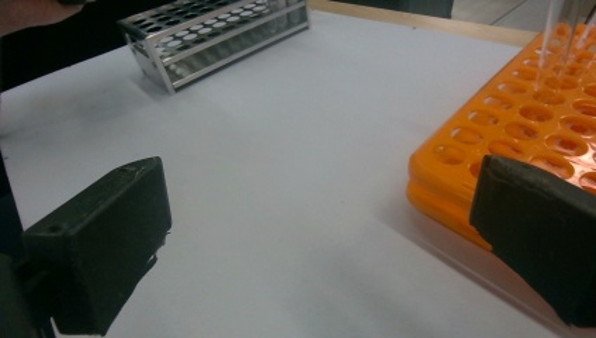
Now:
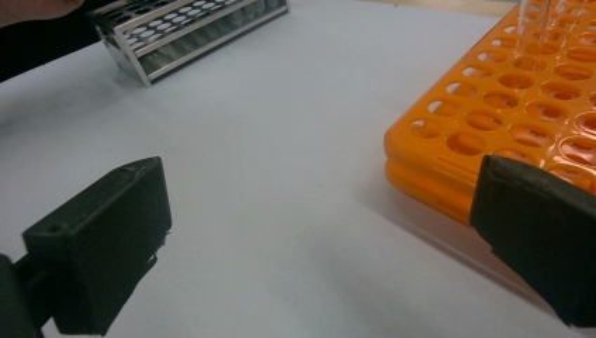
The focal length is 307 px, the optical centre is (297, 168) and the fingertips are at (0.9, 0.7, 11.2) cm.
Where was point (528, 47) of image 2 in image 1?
[547, 80]
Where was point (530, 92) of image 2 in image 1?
[550, 124]
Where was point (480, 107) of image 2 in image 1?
[501, 137]
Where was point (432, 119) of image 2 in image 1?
[455, 145]
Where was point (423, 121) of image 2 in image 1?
[445, 147]
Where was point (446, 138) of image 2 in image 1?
[469, 166]
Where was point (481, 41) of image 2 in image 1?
[501, 72]
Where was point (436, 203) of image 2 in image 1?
[456, 226]
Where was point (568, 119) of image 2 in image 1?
[586, 151]
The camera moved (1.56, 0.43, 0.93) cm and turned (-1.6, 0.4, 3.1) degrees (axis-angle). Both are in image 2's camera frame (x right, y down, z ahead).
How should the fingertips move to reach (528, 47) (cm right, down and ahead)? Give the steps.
Match in image 1: (547, 80)
Lens distortion: small
With the camera's turn undone = (547, 80) rotated by (1.6, -0.4, -3.1) degrees = (540, 58)
Shift in x = 540 − 528 = 12 px
Pixels from centre = 540 − 297 = 243 px
Depth = (focal length × move right − pixels from centre × move ahead) / shift = (307 × 1.56 − 243 × 0.93) / 12 = (478.92 − 225.99) / 12 = 252.93 / 12 = 21.1 cm
Right of the camera ≈ 16.1 cm
Down from the camera ≈ -8.4 cm
Offset = (right, down, depth) − fingertips = (16.1, -8.4, 21.1) − (0.9, 0.7, 11.2) = (15.2, -9.1, 9.9) cm
Would the fingertips close on that exact spot? no
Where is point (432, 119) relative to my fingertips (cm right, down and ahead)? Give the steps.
Match in image 1: (455, 145)
Lens distortion: small
With the camera's turn undone = (455, 145) rotated by (1.6, -0.4, -3.1) degrees = (451, 128)
Shift in x = 451 − 432 = 19 px
Pixels from centre = 451 − 297 = 154 px
Depth = (focal length × move right − pixels from centre × move ahead) / shift = (307 × 1.56 − 154 × 0.93) / 19 = (478.92 − 143.22) / 19 = 335.7 / 19 = 17.7 cm
Right of the camera = (x − centre x) × depth / focal length = (432 − 297) × 17.7 / 307 = 7.8 cm
Down from the camera = (y − centre y) × depth / focal length = (119 − 168) × 17.7 / 307 = -2.8 cm
Offset = (right, down, depth) − fingertips = (7.8, -2.8, 17.7) − (0.9, 0.7, 11.2) = (6.9, -3.5, 6.5) cm
Would the fingertips close on that exact spot? no
